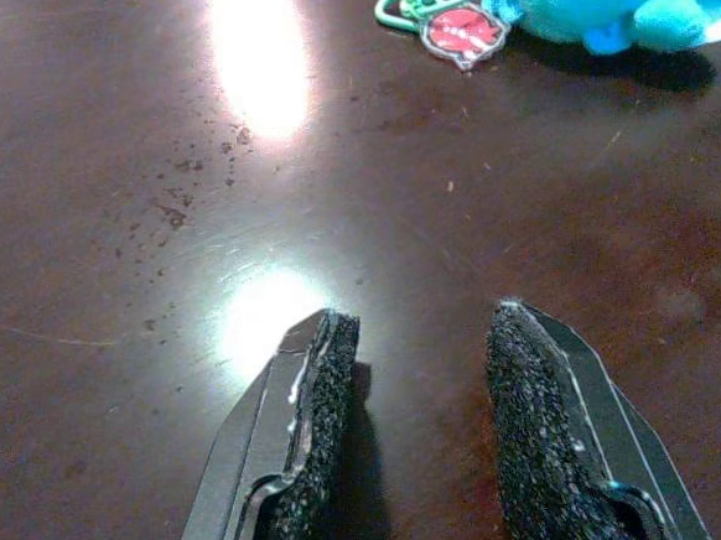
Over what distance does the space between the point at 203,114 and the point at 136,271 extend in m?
0.065

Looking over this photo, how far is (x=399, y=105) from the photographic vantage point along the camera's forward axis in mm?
176

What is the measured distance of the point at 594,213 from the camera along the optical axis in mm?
148

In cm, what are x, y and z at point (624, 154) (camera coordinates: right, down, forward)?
(8.6, -3.8, 16.2)

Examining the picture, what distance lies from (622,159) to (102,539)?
6.82 inches

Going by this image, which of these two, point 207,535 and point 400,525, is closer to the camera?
point 207,535

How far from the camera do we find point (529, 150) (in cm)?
16.3

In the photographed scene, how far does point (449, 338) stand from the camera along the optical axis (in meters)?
0.124

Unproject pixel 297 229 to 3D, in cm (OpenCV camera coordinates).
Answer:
(-1.8, -1.1, 14.4)

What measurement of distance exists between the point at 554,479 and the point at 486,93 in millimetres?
144

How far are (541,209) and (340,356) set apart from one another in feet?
0.278

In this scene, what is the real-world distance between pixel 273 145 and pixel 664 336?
125mm

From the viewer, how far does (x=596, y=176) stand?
156 mm

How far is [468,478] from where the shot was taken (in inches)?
4.19

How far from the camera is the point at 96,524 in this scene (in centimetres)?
10.1

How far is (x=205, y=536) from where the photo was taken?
61 millimetres

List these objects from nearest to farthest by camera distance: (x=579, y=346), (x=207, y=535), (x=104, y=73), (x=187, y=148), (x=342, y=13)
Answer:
1. (x=207, y=535)
2. (x=579, y=346)
3. (x=187, y=148)
4. (x=104, y=73)
5. (x=342, y=13)

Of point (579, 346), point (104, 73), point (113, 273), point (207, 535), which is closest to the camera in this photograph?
point (207, 535)

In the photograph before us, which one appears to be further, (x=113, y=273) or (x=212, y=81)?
(x=212, y=81)

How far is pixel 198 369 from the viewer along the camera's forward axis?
0.392 ft

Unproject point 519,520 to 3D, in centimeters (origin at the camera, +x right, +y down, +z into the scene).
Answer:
(2.7, 4.3, 8.6)

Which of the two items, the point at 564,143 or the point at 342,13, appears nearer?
the point at 564,143

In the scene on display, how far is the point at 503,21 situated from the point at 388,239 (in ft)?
0.372
